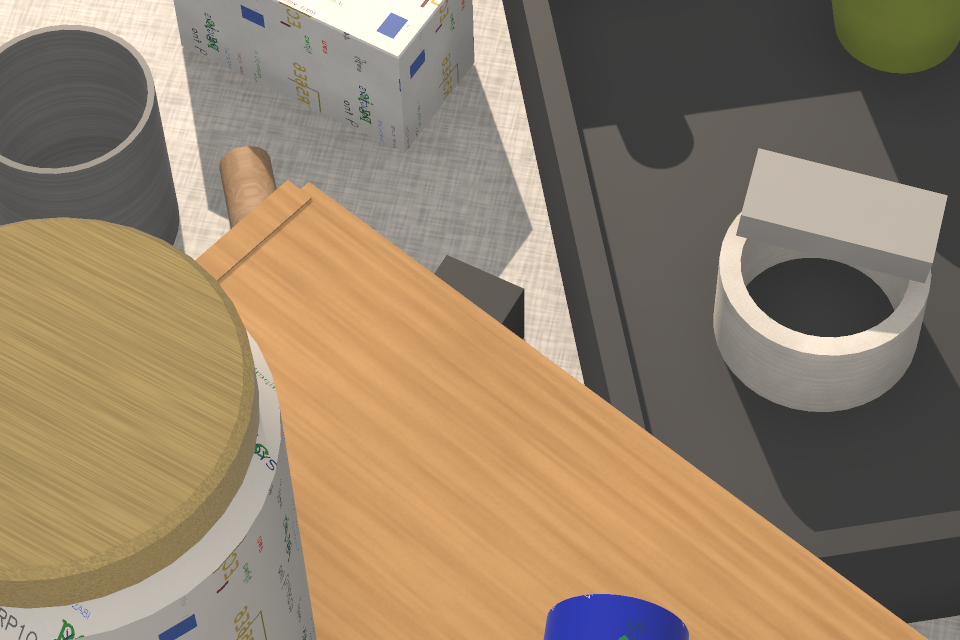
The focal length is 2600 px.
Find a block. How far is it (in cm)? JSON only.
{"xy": [842, 215], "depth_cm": 115.5}
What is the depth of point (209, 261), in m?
0.68
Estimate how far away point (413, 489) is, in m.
0.64
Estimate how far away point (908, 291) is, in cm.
116.0
